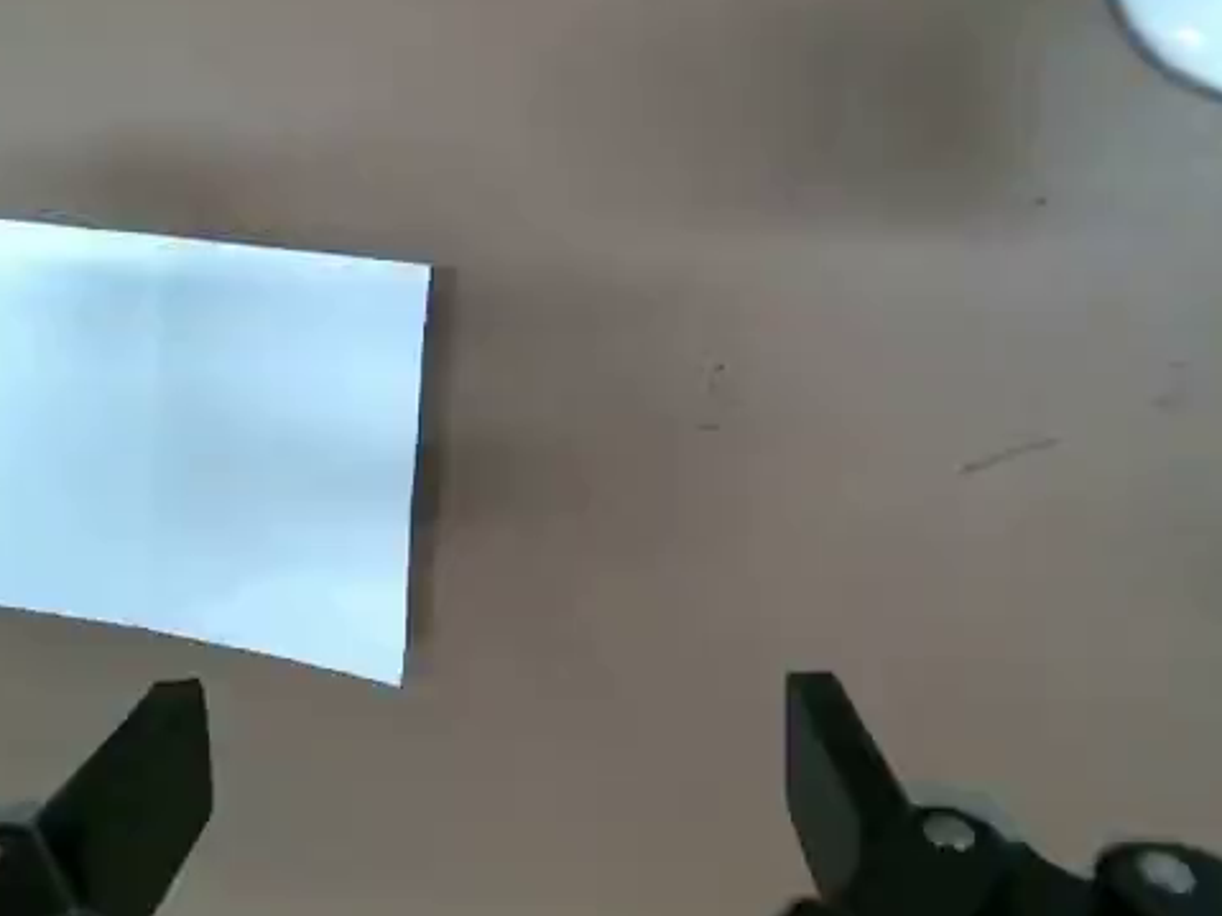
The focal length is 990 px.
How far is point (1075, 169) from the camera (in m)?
0.422
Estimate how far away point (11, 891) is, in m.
0.090
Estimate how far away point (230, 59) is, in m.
0.483
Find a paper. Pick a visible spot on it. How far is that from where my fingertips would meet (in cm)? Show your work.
Where the fingertips would meet: pixel (505, 682), depth ≈ 15.6 cm
Paper: pixel (167, 427), depth ≈ 50.6 cm
Ahead = object depth − fingertip depth = 50.6 − 15.6 = 35.0 cm
Right of the fingertips ≈ -19.3 cm
Down from the fingertips ≈ -0.8 cm
Distance = √(ahead² + right² + down²) = √(35.0² + (-19.3)² + (-0.8)²) = 40.0 cm
